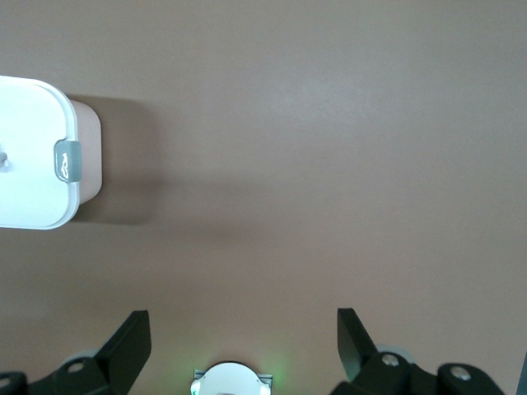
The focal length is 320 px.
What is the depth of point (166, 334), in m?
0.731
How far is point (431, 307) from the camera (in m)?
0.708
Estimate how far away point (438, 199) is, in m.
0.657
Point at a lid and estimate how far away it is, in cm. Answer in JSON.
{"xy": [39, 137], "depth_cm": 48.8}
